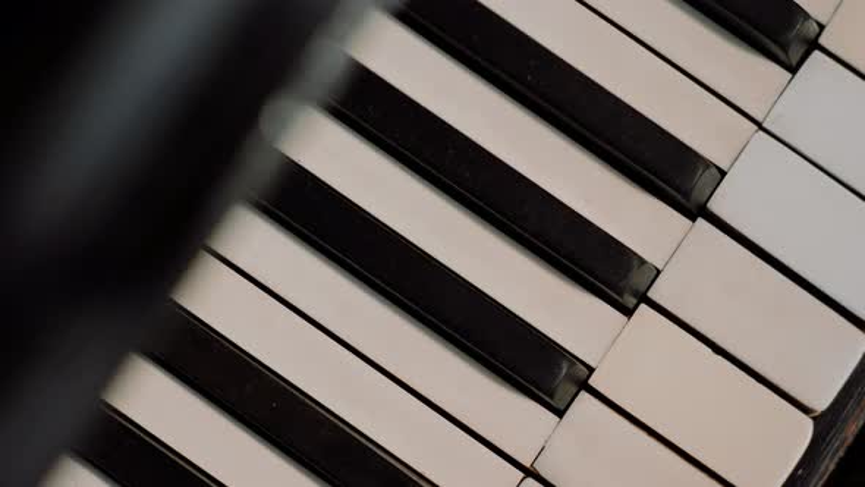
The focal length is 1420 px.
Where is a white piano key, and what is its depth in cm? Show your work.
Location: (516, 138)
Edges: (358, 30), (675, 247)
Size in pixels = √((675 − 358)² + (247 − 30)²) = 384 px
True size ≈ 9.0 cm
Distance = focal length × true size / size in pixels = 1420 × 9.0 / 384 = 33.3 cm
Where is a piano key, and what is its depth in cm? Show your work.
Location: (381, 333)
Edges: (223, 225), (543, 445)
Size in pixels = √((543 − 223)² + (445 − 225)²) = 388 px
True size ≈ 9.0 cm
Distance = focal length × true size / size in pixels = 1420 × 9.0 / 388 = 32.9 cm
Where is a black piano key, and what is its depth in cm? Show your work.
Location: (424, 288)
Edges: (274, 182), (573, 393)
Size in pixels = √((573 − 274)² + (393 − 182)²) = 366 px
True size ≈ 8.4 cm
Distance = focal length × true size / size in pixels = 1420 × 8.4 / 366 = 32.6 cm
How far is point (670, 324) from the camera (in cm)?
32.9
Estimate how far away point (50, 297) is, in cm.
31.4
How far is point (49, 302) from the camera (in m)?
0.315
